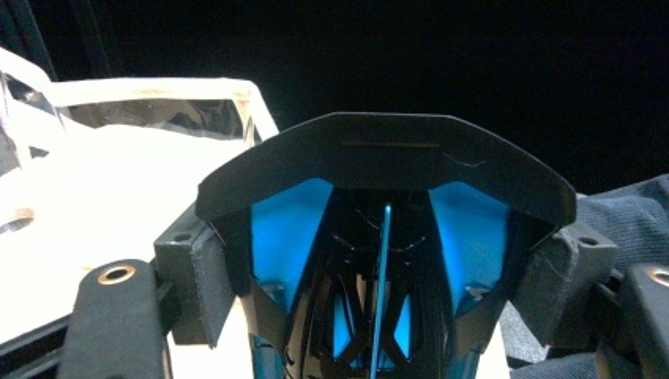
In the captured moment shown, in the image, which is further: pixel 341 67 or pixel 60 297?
pixel 341 67

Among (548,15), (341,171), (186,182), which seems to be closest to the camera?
(341,171)

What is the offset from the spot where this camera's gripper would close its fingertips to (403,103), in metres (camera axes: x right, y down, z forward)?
(0.237, -0.319, 1.122)

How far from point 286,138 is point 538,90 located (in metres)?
1.285

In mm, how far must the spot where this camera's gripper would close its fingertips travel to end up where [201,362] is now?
225

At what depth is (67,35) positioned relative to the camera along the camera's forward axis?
130.0 centimetres

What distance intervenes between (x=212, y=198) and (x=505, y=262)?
2.67 inches

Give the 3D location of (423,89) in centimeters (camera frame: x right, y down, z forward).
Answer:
(31.0, -35.0, 119.1)

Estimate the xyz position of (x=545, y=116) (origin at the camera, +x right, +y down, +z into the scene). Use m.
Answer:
(0.712, -0.250, 1.152)

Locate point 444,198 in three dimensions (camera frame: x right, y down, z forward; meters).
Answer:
(0.024, 0.002, 0.075)

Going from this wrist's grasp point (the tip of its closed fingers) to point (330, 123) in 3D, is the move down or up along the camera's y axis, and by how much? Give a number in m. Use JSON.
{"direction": "up", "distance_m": 0.020}

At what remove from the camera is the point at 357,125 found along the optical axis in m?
0.064

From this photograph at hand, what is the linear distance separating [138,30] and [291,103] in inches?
25.23

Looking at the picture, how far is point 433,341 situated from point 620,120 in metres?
1.397

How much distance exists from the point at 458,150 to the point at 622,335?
0.153 feet

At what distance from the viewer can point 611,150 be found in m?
1.167

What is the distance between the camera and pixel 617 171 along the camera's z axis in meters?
1.198

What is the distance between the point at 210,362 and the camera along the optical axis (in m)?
0.263

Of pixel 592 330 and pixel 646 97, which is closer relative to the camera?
pixel 592 330

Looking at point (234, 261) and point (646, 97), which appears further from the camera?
point (646, 97)

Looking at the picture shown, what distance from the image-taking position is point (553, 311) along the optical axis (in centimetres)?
7.4

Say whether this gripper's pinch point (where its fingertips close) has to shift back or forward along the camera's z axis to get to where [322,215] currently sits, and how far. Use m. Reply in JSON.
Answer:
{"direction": "back", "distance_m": 0.035}

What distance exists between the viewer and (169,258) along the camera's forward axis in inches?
2.79

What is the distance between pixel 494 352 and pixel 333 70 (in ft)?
3.613

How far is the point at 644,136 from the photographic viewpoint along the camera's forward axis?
1123mm

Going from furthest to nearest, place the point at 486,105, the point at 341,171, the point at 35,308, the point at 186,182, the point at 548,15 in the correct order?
the point at 486,105
the point at 548,15
the point at 186,182
the point at 35,308
the point at 341,171

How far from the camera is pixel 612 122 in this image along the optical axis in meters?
1.119
